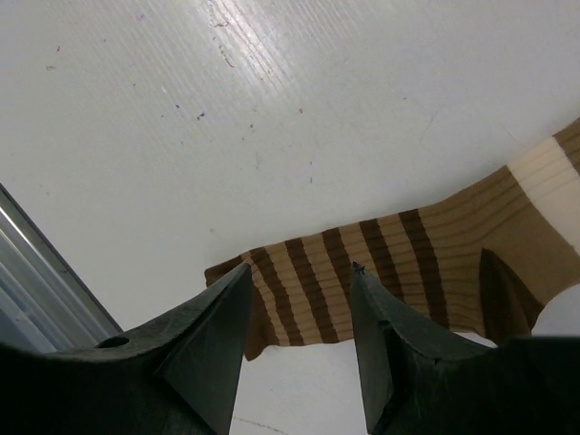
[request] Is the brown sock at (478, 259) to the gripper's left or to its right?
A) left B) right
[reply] B
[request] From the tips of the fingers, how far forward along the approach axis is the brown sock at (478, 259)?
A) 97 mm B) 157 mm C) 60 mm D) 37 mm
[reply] D
